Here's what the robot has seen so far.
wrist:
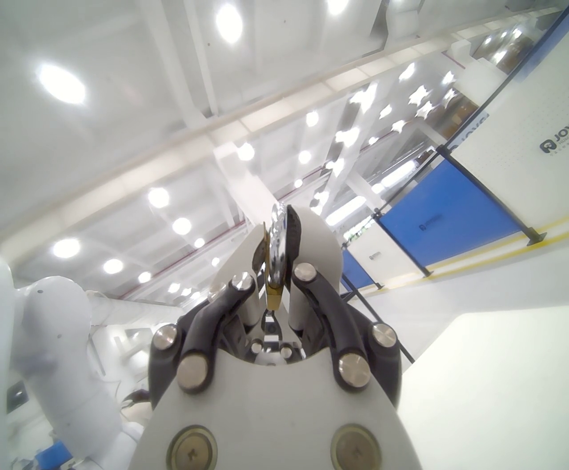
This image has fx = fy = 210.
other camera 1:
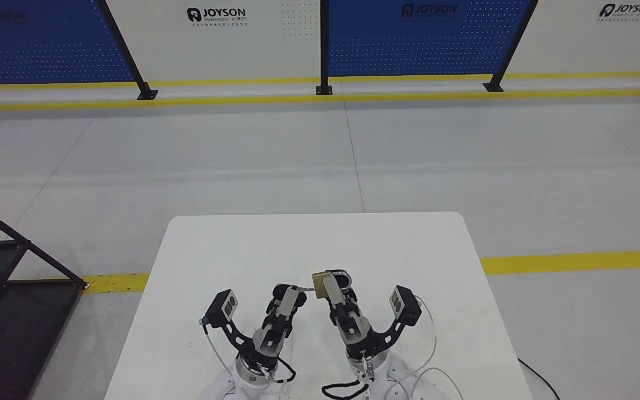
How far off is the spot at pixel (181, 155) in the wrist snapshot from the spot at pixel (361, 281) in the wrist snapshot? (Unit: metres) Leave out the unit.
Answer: 3.87
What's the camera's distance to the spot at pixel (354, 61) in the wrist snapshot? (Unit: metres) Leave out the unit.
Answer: 3.79
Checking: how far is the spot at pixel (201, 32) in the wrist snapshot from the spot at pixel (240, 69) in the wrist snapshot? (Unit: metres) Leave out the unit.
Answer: 0.71
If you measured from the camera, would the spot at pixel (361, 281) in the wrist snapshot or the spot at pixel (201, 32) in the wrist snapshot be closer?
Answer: spot at pixel (201, 32) in the wrist snapshot
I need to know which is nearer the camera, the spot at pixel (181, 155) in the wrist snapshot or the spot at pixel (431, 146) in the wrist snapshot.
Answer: spot at pixel (181, 155) in the wrist snapshot
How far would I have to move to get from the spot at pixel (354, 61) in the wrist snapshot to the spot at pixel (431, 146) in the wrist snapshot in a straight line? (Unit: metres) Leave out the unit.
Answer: 3.87
